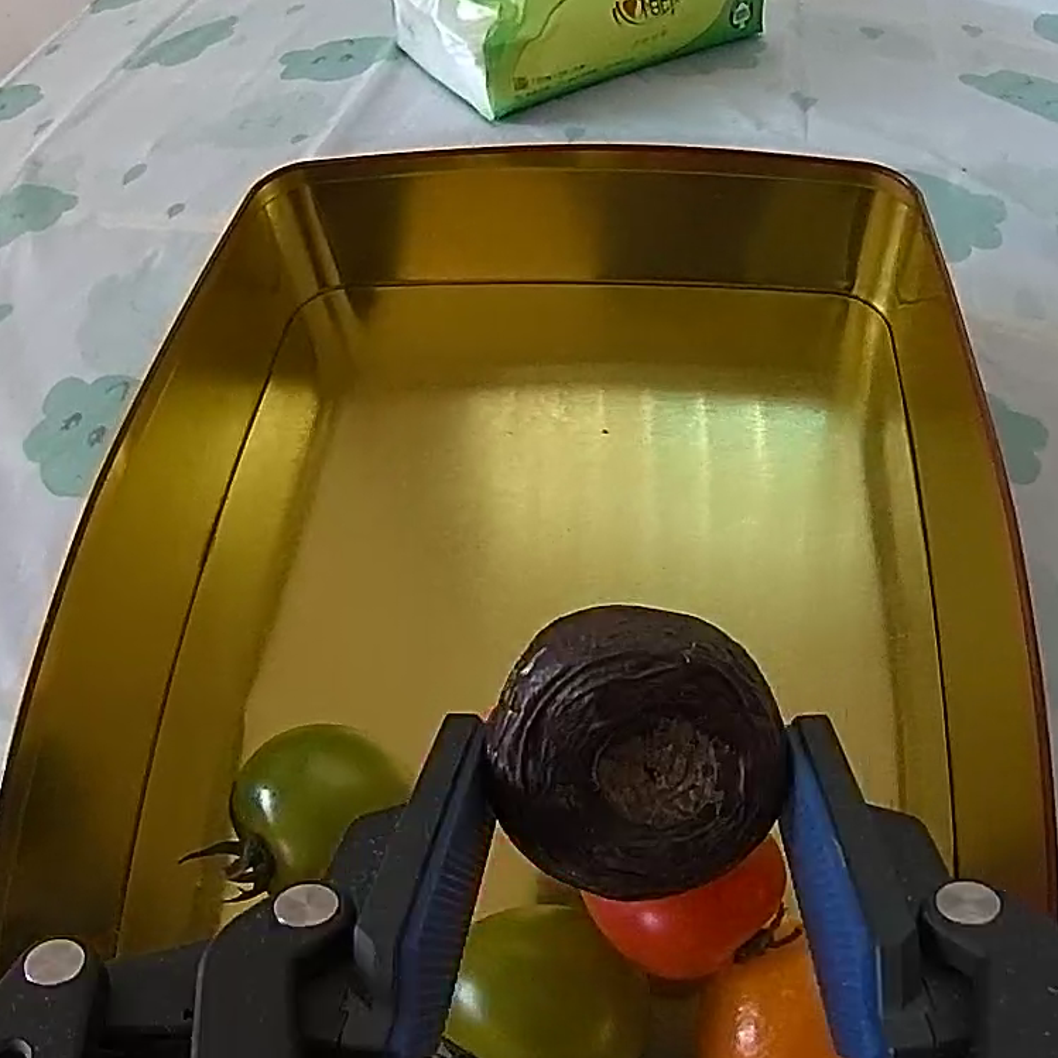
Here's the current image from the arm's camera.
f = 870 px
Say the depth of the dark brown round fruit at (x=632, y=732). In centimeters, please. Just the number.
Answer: 10.0
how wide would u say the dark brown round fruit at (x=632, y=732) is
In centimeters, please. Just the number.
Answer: 3.6
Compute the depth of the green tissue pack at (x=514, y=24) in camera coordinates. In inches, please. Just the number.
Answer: 10.8
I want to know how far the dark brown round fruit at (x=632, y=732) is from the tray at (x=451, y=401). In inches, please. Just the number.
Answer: 5.7
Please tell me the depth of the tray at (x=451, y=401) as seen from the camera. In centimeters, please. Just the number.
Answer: 22.5
